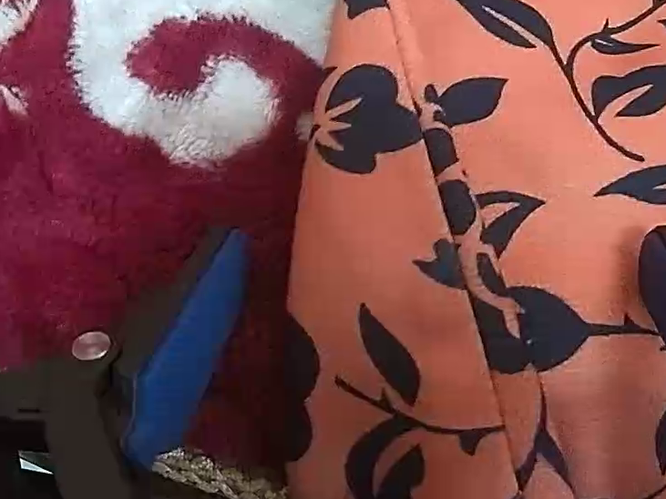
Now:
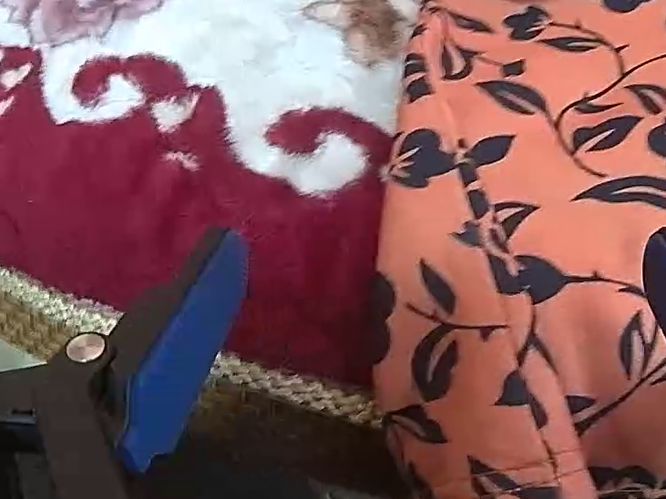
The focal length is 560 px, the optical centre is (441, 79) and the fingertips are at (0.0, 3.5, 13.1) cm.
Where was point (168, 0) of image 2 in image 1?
out of view
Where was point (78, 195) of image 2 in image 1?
out of view
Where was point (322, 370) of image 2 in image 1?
[213, 441]
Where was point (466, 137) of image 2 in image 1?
[435, 79]
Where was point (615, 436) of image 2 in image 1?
out of view
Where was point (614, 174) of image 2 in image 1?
[655, 157]
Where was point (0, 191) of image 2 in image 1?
out of view
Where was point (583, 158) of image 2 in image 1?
[609, 127]
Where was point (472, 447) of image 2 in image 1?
out of view
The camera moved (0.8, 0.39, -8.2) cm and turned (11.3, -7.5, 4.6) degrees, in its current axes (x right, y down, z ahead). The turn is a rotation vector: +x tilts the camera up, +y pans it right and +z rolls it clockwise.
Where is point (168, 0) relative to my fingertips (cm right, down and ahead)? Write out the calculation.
Match in image 1: out of view, so can't triangulate
Depth by eye ≈ 26.7 cm
Right of the camera ≈ -14.3 cm
Down from the camera ≈ -4.1 cm
Offset = (right, down, depth) − fingertips = (-14.3, -4.1, 26.7) − (0.0, 3.5, 13.1) = (-14.3, -7.6, 13.6) cm
Is that point where the fingertips would close? no
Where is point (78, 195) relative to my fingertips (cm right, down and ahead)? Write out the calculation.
Match in image 1: out of view, so can't triangulate
Depth by eye ≈ 18.5 cm
Right of the camera ≈ -14.4 cm
Down from the camera ≈ 4.6 cm
Offset = (right, down, depth) − fingertips = (-14.4, 4.6, 18.5) − (0.0, 3.5, 13.1) = (-14.4, 1.1, 5.4) cm
Is that point where the fingertips would close? no
